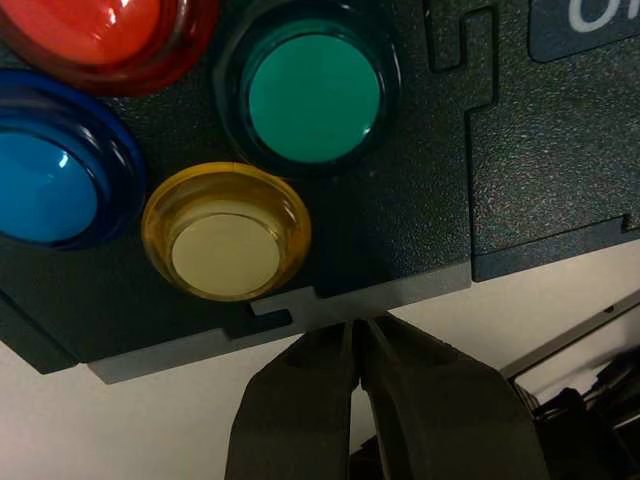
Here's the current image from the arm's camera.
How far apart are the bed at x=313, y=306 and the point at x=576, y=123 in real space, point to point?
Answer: The camera can't see the bed from here.
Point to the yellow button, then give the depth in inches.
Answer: x=225, y=232, 3.1 in
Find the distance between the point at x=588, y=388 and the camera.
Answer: 17.6 in or so.
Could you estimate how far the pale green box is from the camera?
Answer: I can't find the pale green box in this picture.
